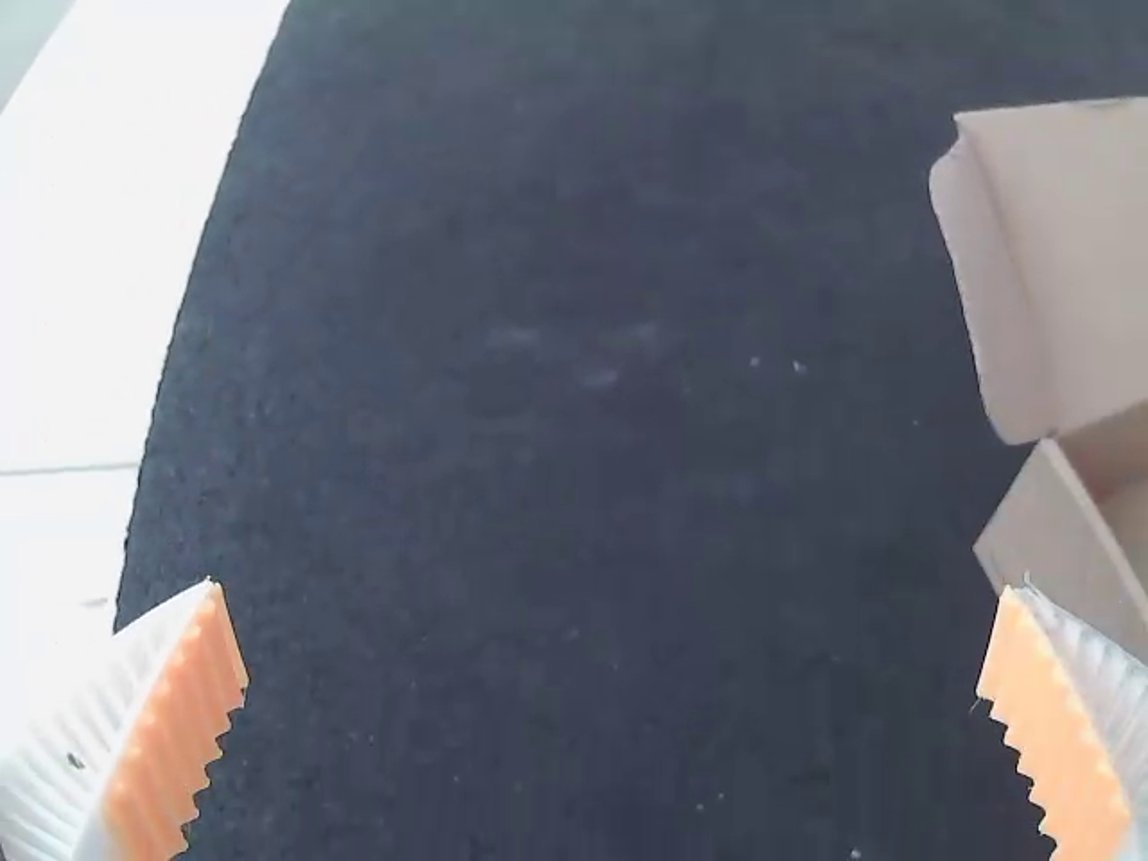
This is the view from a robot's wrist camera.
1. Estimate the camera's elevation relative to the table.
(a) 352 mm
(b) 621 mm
a
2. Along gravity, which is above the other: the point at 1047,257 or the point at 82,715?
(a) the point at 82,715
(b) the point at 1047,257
a
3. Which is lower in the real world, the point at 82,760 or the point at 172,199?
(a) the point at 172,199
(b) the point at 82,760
a
